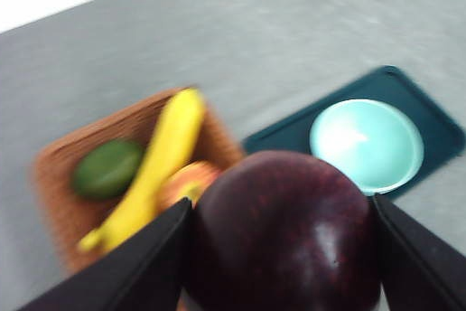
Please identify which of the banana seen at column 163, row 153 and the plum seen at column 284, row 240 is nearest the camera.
The plum.
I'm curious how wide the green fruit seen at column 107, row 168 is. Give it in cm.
5.6 centimetres.
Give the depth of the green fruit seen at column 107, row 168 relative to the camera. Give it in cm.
43.7 centimetres.
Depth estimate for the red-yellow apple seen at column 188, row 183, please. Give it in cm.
41.1 centimetres.
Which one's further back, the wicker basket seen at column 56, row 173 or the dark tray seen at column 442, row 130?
The dark tray.
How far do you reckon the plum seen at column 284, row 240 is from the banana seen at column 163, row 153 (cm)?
37.5 centimetres.
